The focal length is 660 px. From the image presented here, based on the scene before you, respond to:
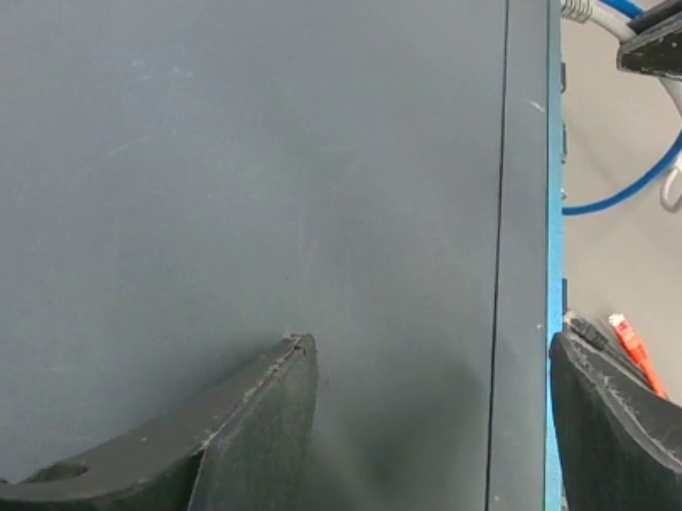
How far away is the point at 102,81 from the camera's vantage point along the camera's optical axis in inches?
6.29

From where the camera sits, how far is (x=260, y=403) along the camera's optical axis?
0.11 meters

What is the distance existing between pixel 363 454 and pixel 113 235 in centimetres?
7.1

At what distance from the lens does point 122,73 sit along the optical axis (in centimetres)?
16.2

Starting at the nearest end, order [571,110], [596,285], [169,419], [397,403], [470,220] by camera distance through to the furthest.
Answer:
[169,419] < [397,403] < [470,220] < [596,285] < [571,110]

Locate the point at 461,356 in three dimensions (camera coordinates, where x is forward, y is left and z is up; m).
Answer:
(0.159, -0.030, -0.025)

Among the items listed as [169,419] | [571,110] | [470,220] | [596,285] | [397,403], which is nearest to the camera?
[169,419]

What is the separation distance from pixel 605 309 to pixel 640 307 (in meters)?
0.04

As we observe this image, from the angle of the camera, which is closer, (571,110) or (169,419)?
(169,419)

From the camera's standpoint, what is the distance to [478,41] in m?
0.20

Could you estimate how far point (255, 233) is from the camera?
0.16 m

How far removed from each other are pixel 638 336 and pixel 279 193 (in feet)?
1.50

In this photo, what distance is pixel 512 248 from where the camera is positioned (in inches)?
6.97

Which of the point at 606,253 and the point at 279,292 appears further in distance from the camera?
the point at 606,253

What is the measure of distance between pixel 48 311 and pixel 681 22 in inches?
9.26

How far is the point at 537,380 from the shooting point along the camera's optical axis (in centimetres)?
16.4

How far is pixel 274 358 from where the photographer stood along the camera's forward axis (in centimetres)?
13.0

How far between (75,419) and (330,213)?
71 mm

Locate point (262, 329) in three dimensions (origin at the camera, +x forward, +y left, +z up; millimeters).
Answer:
(148, 17, -16)

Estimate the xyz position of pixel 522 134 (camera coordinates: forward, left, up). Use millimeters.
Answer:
(192, -54, 36)

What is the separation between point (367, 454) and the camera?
144 mm

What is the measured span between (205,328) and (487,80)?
113mm

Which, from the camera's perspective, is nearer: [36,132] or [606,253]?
[36,132]
